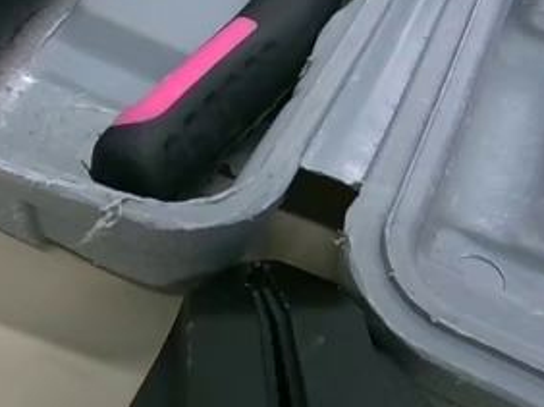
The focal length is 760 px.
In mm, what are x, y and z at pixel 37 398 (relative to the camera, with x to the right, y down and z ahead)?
(-30, 25, 92)

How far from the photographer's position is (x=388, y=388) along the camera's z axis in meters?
0.07

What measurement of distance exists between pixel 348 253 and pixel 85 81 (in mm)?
54

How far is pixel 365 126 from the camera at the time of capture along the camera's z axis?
100mm

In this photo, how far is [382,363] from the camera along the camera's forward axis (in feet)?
0.25

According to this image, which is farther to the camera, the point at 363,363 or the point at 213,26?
the point at 213,26

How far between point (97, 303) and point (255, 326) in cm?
3.1

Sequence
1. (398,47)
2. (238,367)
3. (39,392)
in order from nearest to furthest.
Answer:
1. (238,367)
2. (39,392)
3. (398,47)

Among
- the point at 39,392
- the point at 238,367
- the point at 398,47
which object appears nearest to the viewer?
the point at 238,367

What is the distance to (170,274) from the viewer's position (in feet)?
0.30

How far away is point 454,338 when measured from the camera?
0.267 feet

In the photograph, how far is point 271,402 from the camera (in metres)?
0.07

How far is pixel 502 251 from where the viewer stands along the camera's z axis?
0.349 feet

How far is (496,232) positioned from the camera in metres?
0.11

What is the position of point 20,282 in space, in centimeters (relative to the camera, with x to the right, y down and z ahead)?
(-3.5, 1.1, 10.1)

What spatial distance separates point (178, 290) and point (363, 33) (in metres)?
0.05

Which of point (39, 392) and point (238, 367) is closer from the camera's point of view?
point (238, 367)

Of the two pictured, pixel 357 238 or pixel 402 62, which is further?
pixel 402 62

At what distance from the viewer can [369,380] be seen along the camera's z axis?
7.1 centimetres

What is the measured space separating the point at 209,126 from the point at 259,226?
0.02 meters

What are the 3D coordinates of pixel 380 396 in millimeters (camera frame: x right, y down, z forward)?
(10, 18, 69)

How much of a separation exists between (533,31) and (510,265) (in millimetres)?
49

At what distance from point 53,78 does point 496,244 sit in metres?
0.07
